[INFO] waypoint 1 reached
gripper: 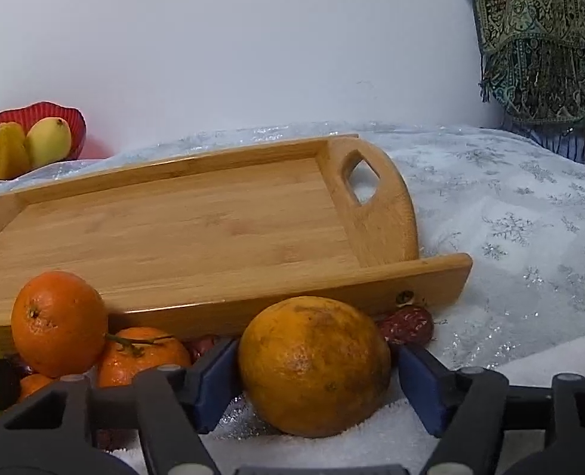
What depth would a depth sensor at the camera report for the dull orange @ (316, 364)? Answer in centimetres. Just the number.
13.2
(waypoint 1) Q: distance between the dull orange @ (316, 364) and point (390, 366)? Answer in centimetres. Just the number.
3.0
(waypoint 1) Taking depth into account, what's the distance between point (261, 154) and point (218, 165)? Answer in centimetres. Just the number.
4.2
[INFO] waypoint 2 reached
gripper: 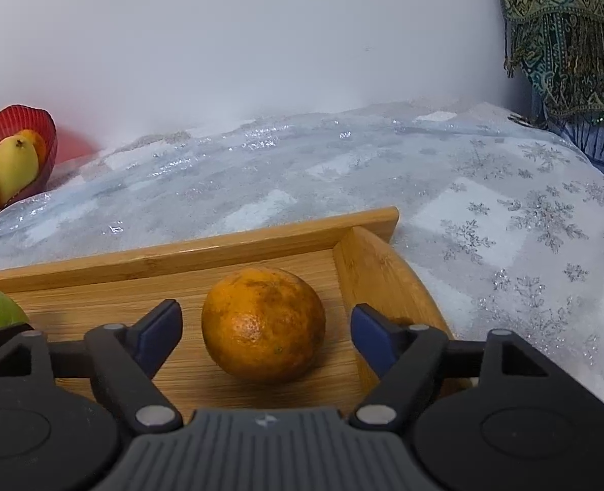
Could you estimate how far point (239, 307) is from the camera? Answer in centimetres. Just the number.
14.7
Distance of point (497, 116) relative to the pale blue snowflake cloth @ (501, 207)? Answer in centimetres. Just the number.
25.2
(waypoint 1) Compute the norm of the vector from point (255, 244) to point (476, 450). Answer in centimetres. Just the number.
21.0
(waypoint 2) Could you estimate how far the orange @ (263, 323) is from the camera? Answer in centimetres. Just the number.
14.3
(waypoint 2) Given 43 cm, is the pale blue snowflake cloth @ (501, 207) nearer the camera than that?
Yes.
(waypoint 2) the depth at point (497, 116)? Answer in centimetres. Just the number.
43.9
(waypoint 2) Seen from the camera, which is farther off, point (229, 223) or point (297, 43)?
point (297, 43)
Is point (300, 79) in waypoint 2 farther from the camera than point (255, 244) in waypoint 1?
Yes.
